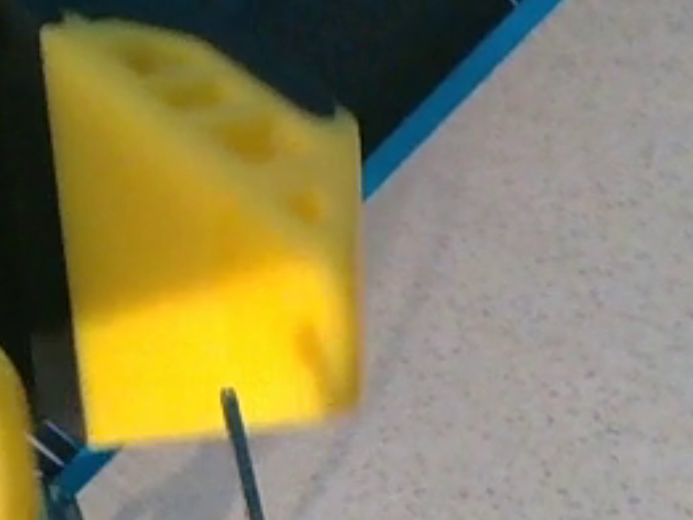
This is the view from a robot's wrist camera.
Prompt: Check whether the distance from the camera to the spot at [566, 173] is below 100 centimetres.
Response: yes

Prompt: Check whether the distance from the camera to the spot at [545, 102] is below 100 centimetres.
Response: yes

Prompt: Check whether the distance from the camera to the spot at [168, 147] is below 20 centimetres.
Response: yes

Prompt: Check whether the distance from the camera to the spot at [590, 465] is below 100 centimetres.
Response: yes

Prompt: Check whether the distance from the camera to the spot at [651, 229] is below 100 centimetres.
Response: yes

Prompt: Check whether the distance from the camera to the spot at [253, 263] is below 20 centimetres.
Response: yes

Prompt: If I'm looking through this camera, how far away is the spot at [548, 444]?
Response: 44.6 centimetres

